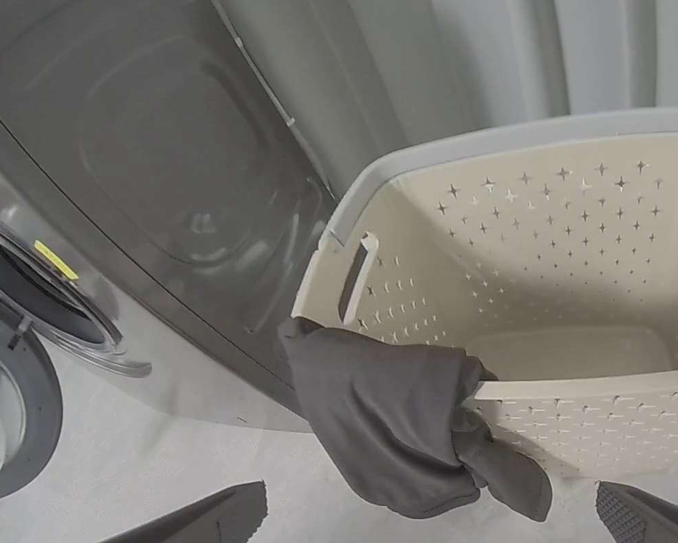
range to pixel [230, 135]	48.7 centimeters
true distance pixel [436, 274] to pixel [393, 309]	9.9 centimeters
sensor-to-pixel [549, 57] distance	51.3 centimeters
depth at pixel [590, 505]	31.0 centimeters
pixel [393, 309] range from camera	40.1 centimeters
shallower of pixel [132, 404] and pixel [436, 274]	pixel [436, 274]
